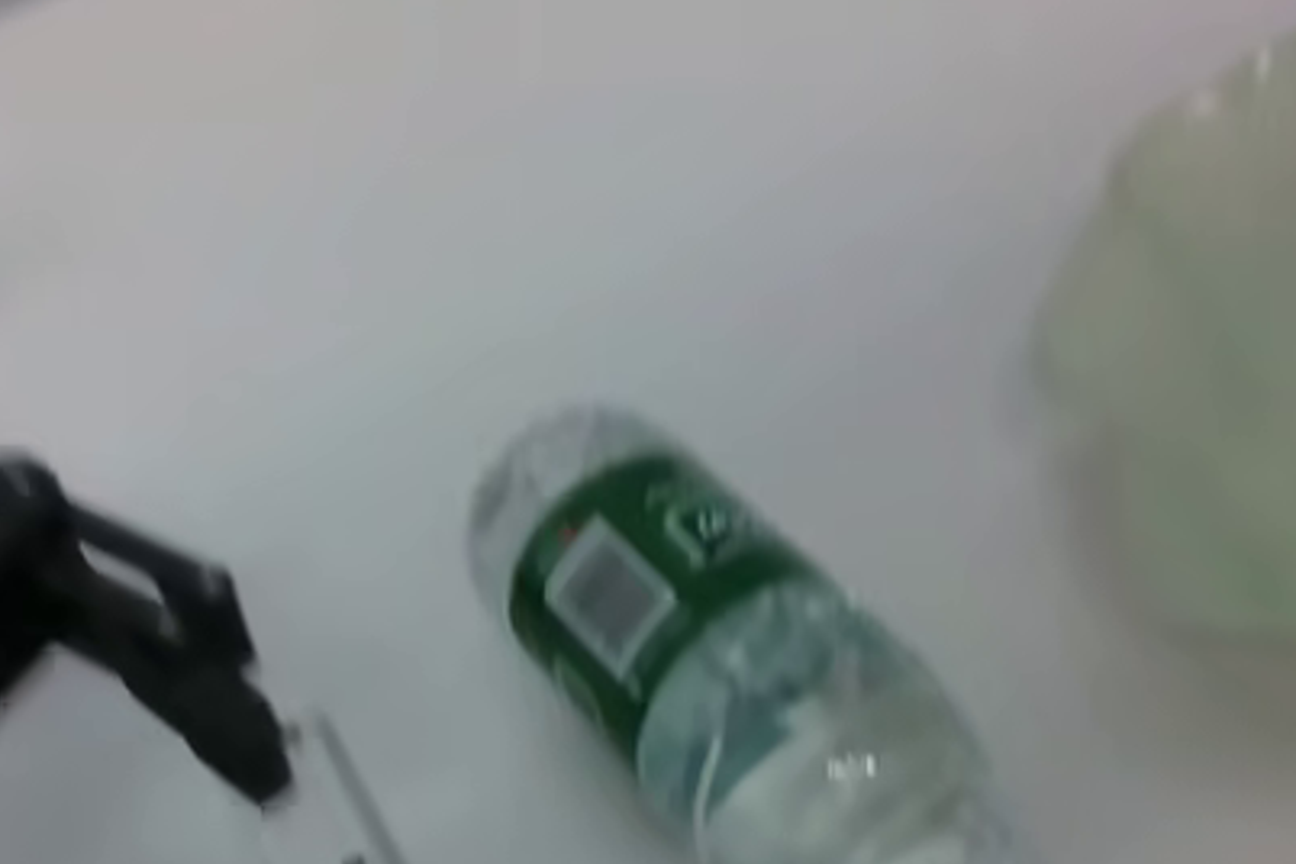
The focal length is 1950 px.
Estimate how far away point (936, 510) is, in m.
0.48
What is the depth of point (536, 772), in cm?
45.9
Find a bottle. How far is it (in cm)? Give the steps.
Pixel: (794, 746)
Edges: (696, 859), (892, 640)
Size in the image = sqrt((892 - 696)^2 + (859 - 640)^2) = 294 px
Real size: about 6.0 cm
Depth = focal length * real size / size in the image = 1950 * 6.0 / 294 = 39.8 cm
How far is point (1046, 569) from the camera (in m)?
0.47
